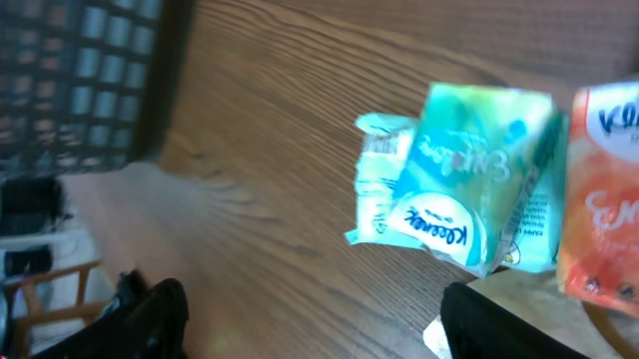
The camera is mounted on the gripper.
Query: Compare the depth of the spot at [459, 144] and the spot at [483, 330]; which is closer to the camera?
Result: the spot at [483, 330]
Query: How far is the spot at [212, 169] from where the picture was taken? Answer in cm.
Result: 34 centimetres
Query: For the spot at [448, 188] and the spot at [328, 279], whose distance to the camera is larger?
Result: the spot at [328, 279]
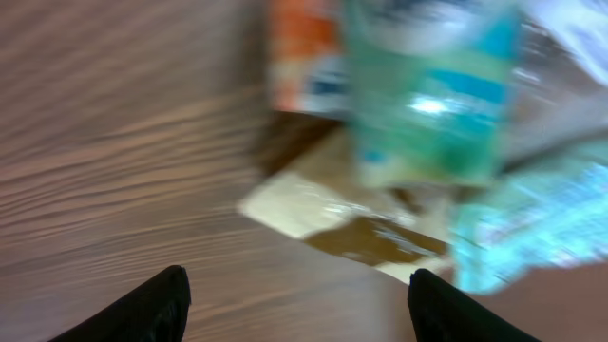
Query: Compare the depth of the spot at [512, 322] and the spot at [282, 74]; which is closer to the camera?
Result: the spot at [282, 74]
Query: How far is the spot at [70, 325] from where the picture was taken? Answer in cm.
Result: 29 centimetres
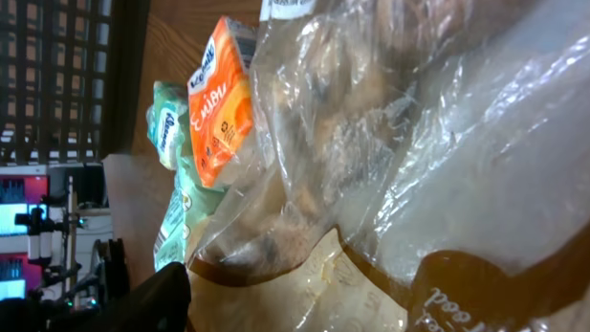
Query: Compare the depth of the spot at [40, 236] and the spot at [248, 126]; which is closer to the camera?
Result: the spot at [248, 126]
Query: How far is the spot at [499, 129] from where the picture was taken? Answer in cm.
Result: 8 centimetres
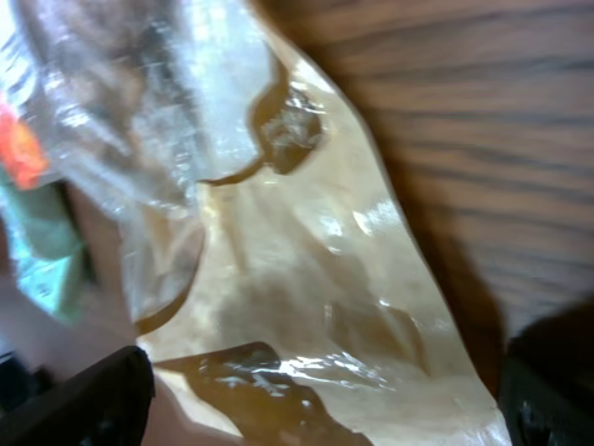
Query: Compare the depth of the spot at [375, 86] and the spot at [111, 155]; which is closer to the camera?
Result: the spot at [375, 86]
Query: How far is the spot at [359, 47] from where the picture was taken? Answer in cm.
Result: 9 centimetres
